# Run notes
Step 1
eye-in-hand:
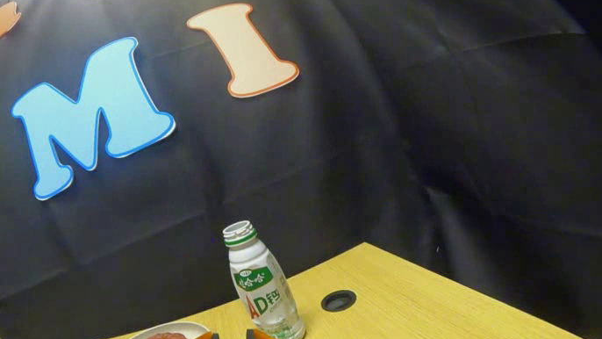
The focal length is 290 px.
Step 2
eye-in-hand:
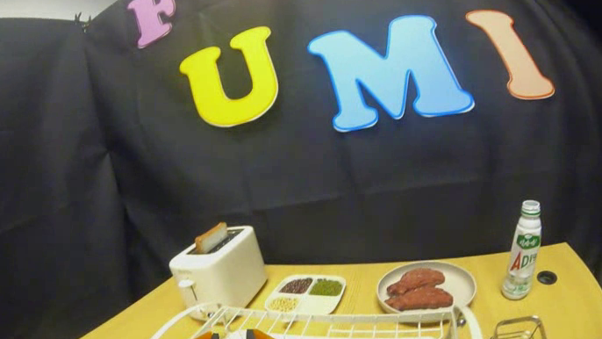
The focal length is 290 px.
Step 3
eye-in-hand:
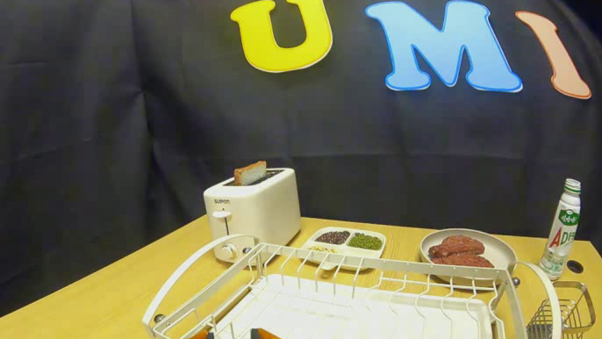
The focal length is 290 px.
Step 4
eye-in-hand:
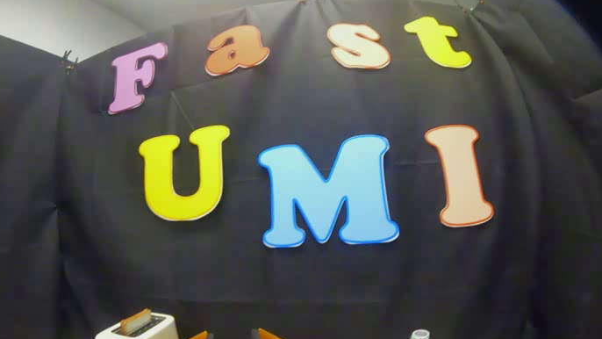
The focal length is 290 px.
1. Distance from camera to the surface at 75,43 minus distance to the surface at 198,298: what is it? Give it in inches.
17.0 inches
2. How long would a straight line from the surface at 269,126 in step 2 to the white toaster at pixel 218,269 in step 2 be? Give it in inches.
18.2 inches
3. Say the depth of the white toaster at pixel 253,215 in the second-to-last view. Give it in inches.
19.0 inches
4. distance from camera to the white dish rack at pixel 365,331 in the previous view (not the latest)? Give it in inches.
12.1 inches
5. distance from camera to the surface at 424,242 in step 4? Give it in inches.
27.2 inches
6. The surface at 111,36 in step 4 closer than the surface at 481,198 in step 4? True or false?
False
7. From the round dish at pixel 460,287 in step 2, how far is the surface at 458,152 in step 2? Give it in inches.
13.8 inches
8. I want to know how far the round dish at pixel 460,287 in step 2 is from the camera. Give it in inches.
19.0 inches
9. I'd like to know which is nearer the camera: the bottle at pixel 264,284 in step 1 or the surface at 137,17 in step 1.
The bottle at pixel 264,284 in step 1
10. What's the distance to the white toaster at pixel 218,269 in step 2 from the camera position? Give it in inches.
19.1 inches
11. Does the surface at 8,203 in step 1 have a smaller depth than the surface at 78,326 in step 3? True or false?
False
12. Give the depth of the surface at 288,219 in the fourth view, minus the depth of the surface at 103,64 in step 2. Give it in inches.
-5.6 inches
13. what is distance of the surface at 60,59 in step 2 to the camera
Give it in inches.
29.7 inches
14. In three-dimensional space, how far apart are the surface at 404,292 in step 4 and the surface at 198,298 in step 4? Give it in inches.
23.3 inches
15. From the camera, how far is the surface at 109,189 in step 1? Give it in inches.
18.7 inches
